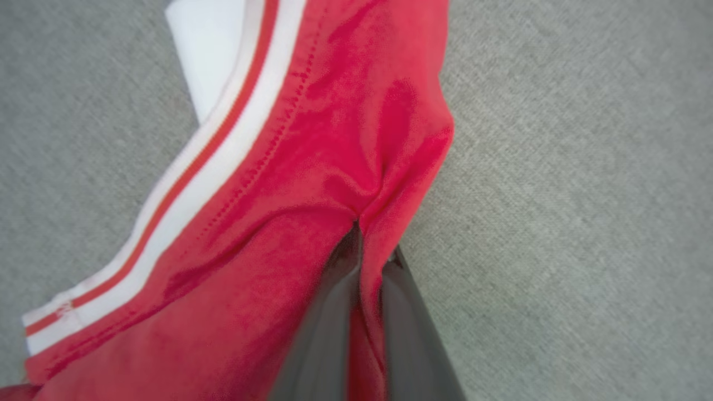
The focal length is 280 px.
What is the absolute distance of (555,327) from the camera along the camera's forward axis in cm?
9.5

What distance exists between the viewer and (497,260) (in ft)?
0.30

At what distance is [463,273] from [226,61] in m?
0.10

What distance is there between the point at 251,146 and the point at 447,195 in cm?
6.5

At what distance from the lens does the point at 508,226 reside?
91 mm

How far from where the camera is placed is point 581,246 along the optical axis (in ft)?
0.30

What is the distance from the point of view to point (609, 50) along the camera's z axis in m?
0.09

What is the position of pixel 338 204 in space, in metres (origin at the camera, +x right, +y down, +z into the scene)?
(-0.005, 0.002, 0.087)

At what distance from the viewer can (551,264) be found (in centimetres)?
9.3

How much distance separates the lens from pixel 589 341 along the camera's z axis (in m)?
0.10

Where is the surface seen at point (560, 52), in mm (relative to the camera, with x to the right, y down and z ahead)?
(68, -48, 87)

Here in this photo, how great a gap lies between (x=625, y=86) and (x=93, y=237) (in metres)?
0.19

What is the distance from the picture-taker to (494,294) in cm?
9.3

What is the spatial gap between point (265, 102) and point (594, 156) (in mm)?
110

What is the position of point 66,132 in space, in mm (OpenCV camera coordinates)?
(-99, -23, 90)

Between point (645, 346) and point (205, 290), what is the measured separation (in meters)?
0.17

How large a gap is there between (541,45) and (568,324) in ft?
0.32

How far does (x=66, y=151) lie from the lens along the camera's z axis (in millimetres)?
90
